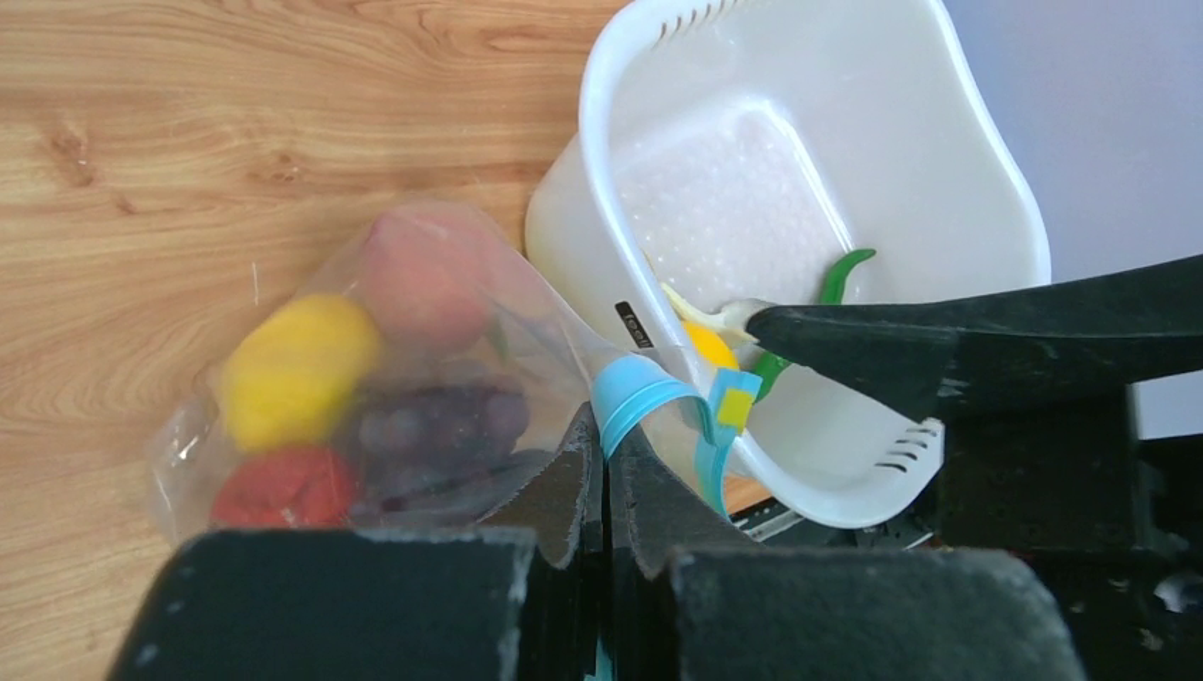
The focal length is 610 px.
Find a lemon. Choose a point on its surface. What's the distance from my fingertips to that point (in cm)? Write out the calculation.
Where the fingertips would meet: at (606, 418), depth ~ 14.9 cm
Lemon: at (298, 365), depth ~ 28.0 cm
Forward = object depth - fingertip depth = 28.0 - 14.9 = 13.1 cm
Right of the fingertips ~ -14.3 cm
Down from the fingertips ~ -0.9 cm
Total distance = sqrt(forward**2 + right**2 + down**2) = sqrt(13.1**2 + (-14.3)**2 + (-0.9)**2) = 19.4 cm
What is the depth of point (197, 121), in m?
0.317
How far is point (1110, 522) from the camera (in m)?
0.137
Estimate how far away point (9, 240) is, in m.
0.273
